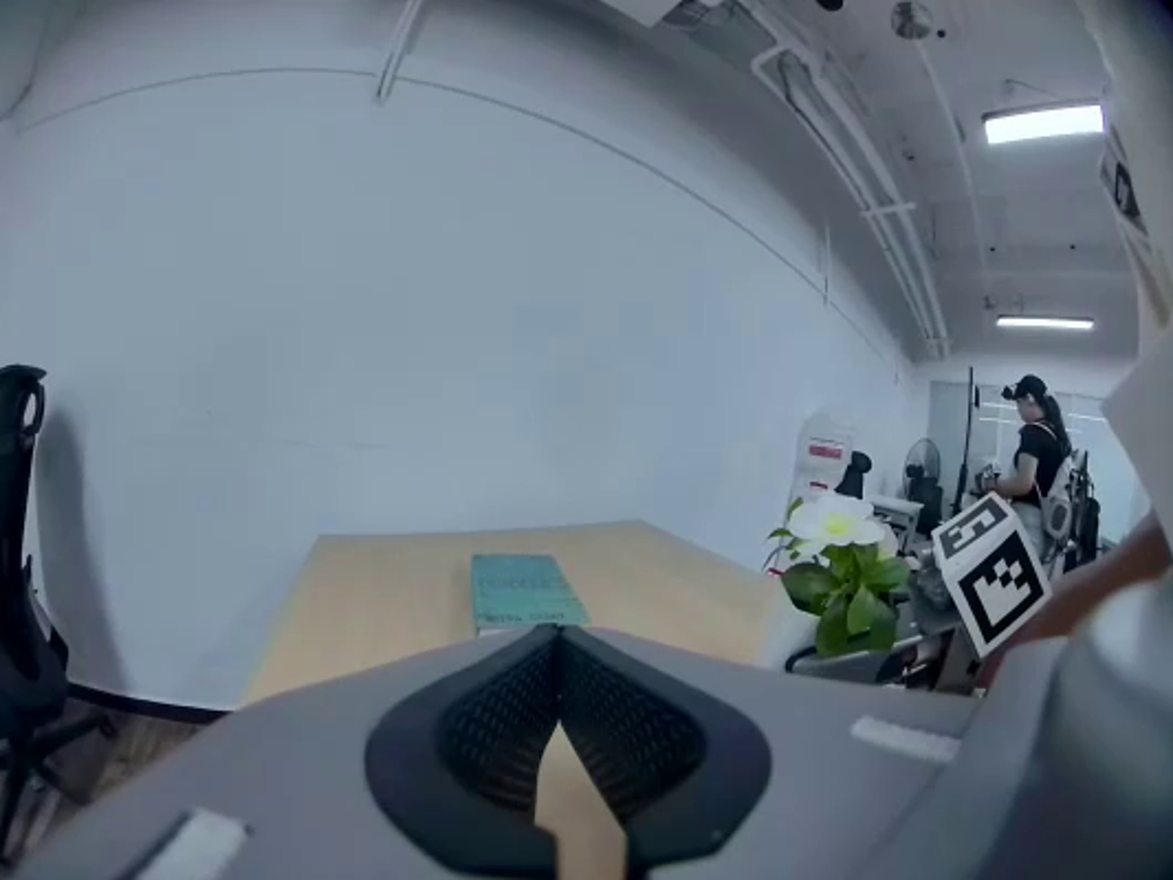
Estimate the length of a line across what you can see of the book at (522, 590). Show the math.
Real size: about 16.6 cm
Opposite edges: (472, 595), (571, 586)
Size in the image = sqrt((571 - 472)^2 + (595 - 586)^2) = 99 px
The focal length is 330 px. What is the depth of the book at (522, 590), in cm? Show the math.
Depth = focal length * real size / size in the image = 330 * 16.6 / 99 = 55.3 cm
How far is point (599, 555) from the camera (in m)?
0.797
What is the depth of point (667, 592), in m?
0.618
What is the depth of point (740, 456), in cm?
140.4
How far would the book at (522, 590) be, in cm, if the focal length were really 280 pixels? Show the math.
Depth = focal length * real size / size in the image = 280 * 16.6 / 99 = 46.9 cm
